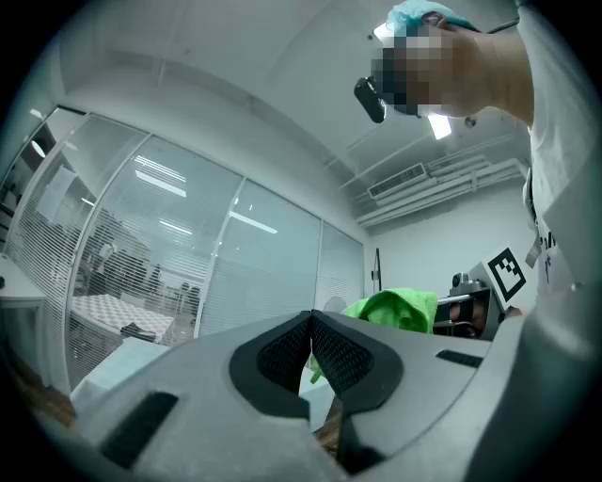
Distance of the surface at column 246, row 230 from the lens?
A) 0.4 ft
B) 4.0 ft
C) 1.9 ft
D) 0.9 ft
B
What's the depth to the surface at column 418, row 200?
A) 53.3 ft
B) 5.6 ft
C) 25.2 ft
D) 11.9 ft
B
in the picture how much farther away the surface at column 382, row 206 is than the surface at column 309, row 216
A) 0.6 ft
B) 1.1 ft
B
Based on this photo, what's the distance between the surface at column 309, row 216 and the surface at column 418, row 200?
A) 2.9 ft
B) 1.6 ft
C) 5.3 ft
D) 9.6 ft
C
